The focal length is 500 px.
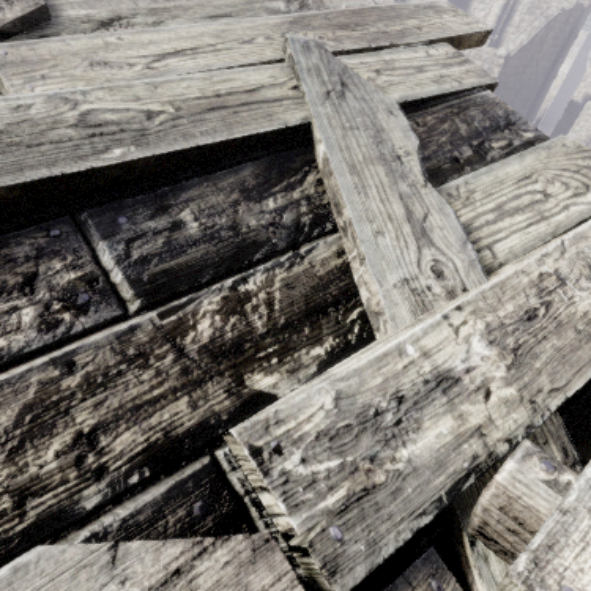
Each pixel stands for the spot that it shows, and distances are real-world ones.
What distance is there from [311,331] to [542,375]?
36.3 inches

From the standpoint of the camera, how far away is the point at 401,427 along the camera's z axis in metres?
1.75

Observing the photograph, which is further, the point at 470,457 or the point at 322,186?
the point at 322,186

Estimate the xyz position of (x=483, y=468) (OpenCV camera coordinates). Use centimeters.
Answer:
(62, 57, 173)

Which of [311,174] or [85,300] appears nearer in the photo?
[85,300]

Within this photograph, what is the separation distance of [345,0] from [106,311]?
10.9ft

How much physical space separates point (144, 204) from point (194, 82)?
2.75 ft

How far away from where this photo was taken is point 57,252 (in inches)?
77.4

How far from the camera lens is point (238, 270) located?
2.14 m

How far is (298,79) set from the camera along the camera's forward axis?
2883 millimetres

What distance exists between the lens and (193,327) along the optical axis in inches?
76.2

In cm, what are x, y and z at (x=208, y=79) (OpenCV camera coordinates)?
(-48, -118, 268)

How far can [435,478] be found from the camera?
166 centimetres

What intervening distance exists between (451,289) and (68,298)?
1.58 meters

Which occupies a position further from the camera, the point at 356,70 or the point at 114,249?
the point at 356,70

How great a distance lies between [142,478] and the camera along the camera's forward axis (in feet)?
5.20

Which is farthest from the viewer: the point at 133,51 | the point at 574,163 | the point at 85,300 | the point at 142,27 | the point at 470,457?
the point at 574,163

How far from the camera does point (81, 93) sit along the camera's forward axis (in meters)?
2.31

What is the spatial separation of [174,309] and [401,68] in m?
2.47

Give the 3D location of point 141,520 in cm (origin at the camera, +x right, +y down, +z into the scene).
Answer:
(-47, 67, 152)

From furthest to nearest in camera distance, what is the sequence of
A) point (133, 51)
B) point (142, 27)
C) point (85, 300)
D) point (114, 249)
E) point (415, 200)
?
point (142, 27) > point (133, 51) > point (415, 200) > point (114, 249) > point (85, 300)

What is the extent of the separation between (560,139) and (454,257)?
1.66 metres

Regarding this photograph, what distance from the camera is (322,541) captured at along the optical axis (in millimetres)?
1460
